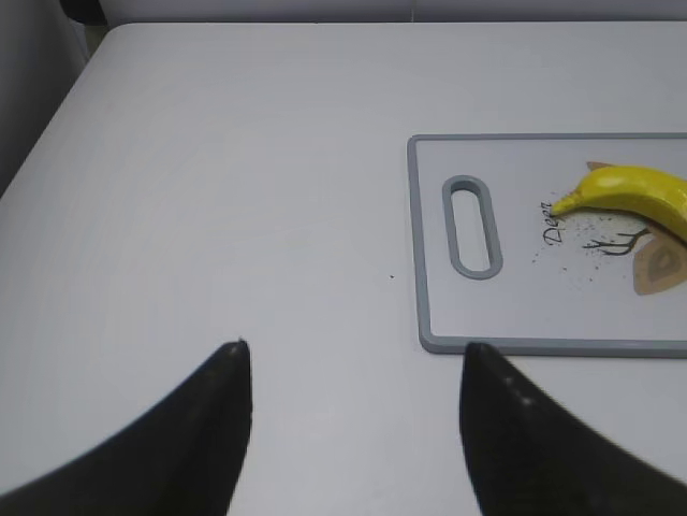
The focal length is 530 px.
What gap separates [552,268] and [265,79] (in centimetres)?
36.4

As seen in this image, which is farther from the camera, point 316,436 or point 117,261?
point 117,261

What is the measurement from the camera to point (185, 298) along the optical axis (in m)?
0.402

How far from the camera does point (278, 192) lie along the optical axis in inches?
18.56

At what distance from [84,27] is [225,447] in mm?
718

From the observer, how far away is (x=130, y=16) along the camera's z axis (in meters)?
0.680

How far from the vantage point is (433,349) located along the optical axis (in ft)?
1.207

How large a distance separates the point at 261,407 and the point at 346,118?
1.002 ft

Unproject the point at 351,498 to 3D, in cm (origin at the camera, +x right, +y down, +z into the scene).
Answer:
(0.3, 15.0, 31.2)

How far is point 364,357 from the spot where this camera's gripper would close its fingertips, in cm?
25.3

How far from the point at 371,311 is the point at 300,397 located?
0.082 metres

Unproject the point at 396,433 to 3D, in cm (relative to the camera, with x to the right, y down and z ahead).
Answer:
(3.1, 12.1, 33.4)

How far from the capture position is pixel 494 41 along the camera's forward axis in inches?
24.30

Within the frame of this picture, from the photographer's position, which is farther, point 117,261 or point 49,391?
point 117,261

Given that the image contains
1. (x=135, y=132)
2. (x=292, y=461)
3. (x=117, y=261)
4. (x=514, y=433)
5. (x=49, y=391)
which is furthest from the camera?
(x=135, y=132)

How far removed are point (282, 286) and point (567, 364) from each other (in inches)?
8.29

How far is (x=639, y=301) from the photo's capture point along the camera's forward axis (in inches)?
15.15

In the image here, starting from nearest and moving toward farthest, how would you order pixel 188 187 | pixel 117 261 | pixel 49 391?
pixel 49 391 → pixel 117 261 → pixel 188 187

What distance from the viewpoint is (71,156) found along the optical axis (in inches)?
20.06

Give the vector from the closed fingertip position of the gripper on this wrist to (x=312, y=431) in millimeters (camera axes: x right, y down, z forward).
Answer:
(-24, 88, 217)

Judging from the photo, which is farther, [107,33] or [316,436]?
[107,33]

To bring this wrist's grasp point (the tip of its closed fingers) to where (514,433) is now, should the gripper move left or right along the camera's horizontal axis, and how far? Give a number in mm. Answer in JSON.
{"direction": "right", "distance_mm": 25}

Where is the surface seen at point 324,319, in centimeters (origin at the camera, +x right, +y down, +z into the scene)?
(-1.6, 5.7, 38.7)

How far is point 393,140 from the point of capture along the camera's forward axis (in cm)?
51.3

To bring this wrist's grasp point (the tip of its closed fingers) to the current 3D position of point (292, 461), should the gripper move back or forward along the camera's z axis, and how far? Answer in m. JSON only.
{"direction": "forward", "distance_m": 0.205}

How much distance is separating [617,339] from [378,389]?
169 millimetres

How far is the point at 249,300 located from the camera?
0.400 meters
